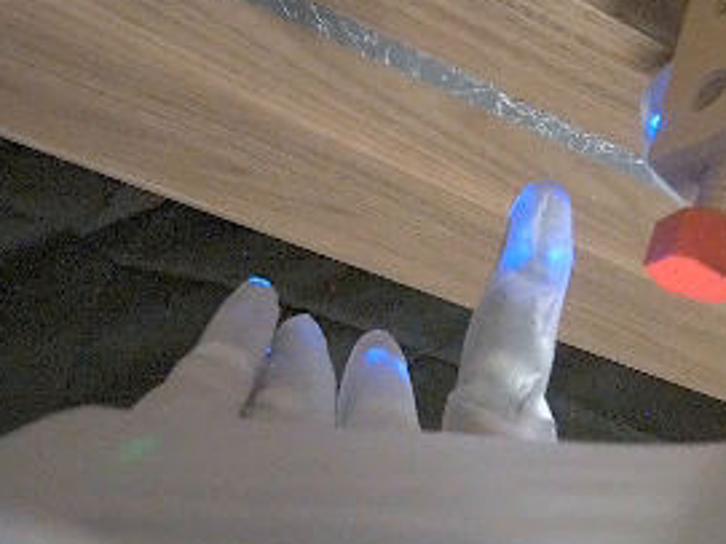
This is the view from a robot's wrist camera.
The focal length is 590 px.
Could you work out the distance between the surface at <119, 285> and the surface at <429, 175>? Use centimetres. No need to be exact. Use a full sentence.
The direct distance between the surface at <119, 285> and the surface at <429, 175> works out to 27 cm.

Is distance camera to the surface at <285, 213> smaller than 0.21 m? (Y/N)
N

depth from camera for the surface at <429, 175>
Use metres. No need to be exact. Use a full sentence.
The camera is separated from the surface at <429, 175> by 0.41 m.

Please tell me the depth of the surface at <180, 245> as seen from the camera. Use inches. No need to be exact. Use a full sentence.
In this image, the depth of the surface at <180, 245> is roughly 21 in.

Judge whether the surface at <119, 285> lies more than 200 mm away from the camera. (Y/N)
Y

